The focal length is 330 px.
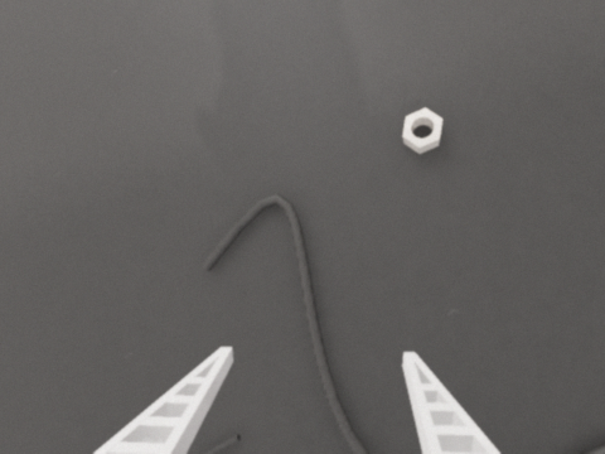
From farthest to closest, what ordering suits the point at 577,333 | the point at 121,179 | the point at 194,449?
1. the point at 121,179
2. the point at 194,449
3. the point at 577,333

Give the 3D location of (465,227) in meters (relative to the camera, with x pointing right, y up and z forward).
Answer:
(0.087, 0.000, 0.164)

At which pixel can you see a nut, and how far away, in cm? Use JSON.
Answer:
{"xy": [417, 121], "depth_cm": 17.4}

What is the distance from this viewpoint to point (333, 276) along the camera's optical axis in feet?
0.61

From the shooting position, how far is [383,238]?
179mm

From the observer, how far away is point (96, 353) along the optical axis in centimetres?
23.9

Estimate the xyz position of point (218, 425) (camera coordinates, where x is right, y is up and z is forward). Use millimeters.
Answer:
(-48, -118, 201)

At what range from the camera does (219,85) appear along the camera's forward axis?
0.23 meters

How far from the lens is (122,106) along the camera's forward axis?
0.850 feet

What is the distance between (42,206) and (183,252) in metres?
0.13

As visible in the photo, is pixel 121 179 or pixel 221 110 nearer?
pixel 221 110

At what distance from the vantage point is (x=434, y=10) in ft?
0.60

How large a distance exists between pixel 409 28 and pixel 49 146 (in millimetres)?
279

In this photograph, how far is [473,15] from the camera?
0.17 m

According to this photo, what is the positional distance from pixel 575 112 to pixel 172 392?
21.6 cm

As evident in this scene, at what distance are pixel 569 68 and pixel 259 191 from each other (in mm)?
185

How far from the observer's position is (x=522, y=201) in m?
0.15
